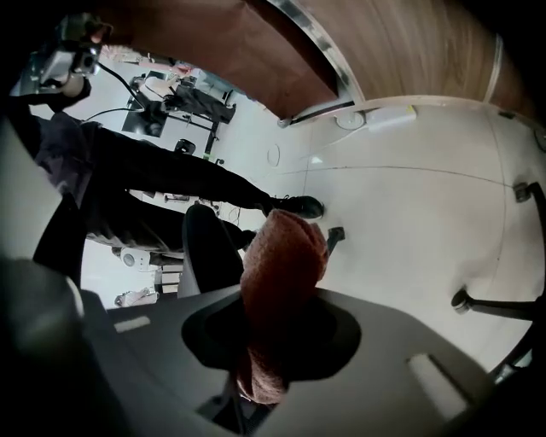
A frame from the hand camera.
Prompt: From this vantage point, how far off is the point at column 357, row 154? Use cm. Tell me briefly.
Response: The camera sees the point at column 357, row 154 at a depth of 46.0 cm.

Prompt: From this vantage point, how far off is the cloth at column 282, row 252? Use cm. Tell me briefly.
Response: The camera sees the cloth at column 282, row 252 at a depth of 7.0 cm.

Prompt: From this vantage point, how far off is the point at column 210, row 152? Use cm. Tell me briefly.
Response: The camera sees the point at column 210, row 152 at a depth of 294.1 cm.

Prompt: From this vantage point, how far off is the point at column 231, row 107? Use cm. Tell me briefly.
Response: The camera sees the point at column 231, row 107 at a depth of 197.9 cm.

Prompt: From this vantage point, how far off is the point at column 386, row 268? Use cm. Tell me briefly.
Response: The camera sees the point at column 386, row 268 at a depth of 35.2 cm.

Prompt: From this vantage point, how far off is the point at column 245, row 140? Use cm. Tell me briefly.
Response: The camera sees the point at column 245, row 140 at a depth of 138.2 cm.

